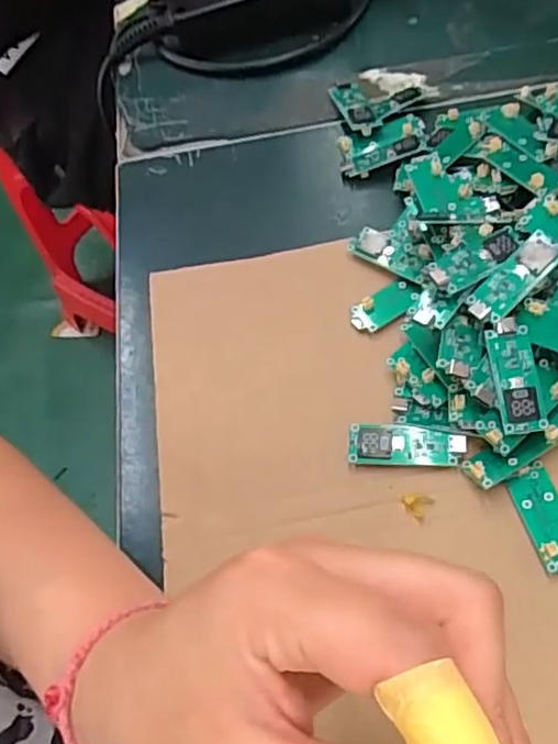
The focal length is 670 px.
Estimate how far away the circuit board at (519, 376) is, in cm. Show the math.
Endpoints: (507, 332), (526, 434)
Physical size ~ 4.5 cm
Size in the image = sqrt((526 - 507)**2 + (434 - 332)**2) = 104 px
Depth = focal length * physical size / size in the image = 670 * 4.5 / 104 = 29.0 cm
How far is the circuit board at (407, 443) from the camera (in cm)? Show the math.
Endpoints: (348, 444), (467, 446)
Physical size ~ 5.3 cm
Size in the image = sqrt((467 - 348)**2 + (446 - 444)**2) = 119 px
Depth = focal length * physical size / size in the image = 670 * 5.3 / 119 = 29.8 cm
